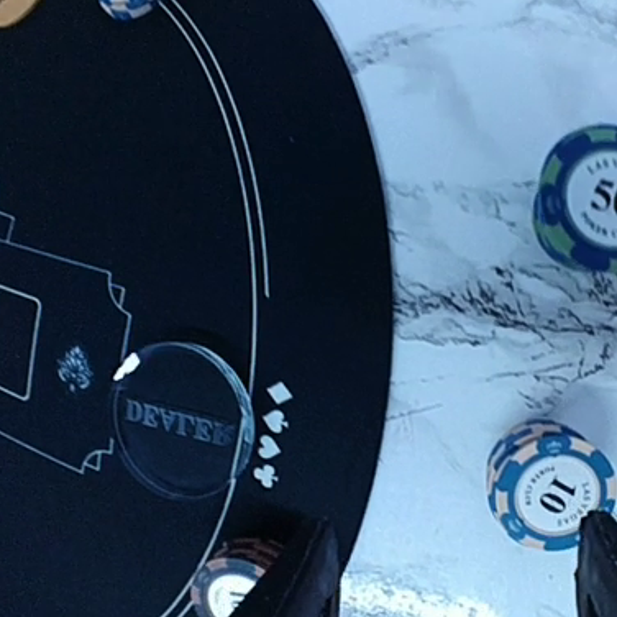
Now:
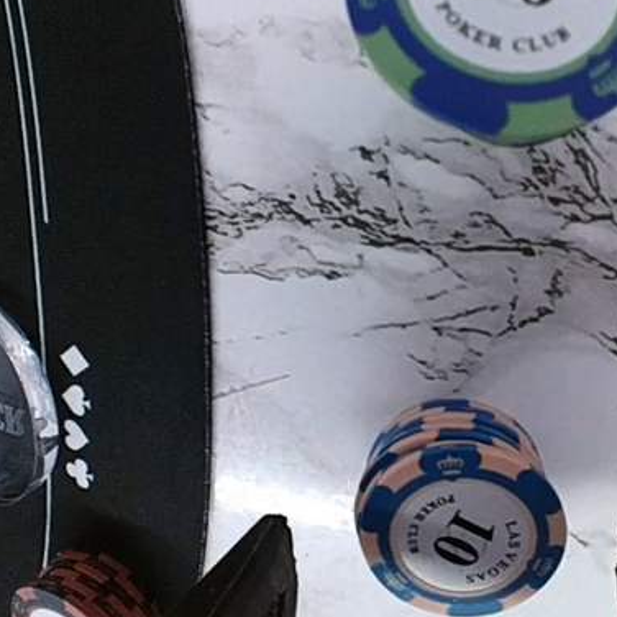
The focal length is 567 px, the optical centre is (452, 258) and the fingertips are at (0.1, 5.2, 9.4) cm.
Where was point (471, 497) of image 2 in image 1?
[564, 467]
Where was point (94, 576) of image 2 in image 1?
[270, 552]
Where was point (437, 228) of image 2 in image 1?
[539, 317]
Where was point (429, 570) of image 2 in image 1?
[535, 516]
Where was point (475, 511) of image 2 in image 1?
[565, 476]
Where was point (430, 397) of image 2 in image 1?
[531, 419]
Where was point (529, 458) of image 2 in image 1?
[595, 447]
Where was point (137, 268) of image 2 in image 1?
[340, 332]
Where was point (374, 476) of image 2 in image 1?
[506, 458]
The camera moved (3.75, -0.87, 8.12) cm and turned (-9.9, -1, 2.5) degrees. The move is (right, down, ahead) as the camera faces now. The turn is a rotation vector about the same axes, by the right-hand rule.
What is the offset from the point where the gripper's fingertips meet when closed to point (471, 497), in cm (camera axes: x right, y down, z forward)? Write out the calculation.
Same point in image 1: (564, 467)
Lens distortion: large, but it has little effect on this depth
Without the rotation = (564, 467) rotated by (9.9, 1, -2.5) degrees = (576, 357)
Parallax in y = 357 − 497 = -140 px
Pixels from centre = 357 − 258 = 99 px
Depth = (focal length × move down − pixels from centre × move ahead) / parallax = (567 × (-0.87) − 99 × 8.12) / (-140) = (-493.29 − 803.88) / (-140) = -1297.17 / (-140) = 9.3 cm
Right of the camera ≈ 0.3 cm
Down from the camera ≈ 4.2 cm
Offset = (right, down, depth) − fingertips = (0.3, 4.2, 9.3) − (0.1, 5.2, 9.4) = (0.2, -1.0, -0.1) cm
Between the fingers? yes
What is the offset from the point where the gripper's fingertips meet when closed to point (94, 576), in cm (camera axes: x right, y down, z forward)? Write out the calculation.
Same point in image 1: (270, 552)
Lens distortion: too large to triangulate
Estimated depth ≈ 11.4 cm
Right of the camera ≈ -9.6 cm
Down from the camera ≈ 8.5 cm
Offset = (right, down, depth) − fingertips = (-9.6, 8.5, 11.4) − (0.1, 5.2, 9.4) = (-9.7, 3.3, 2.0) cm
Between the fingers? no
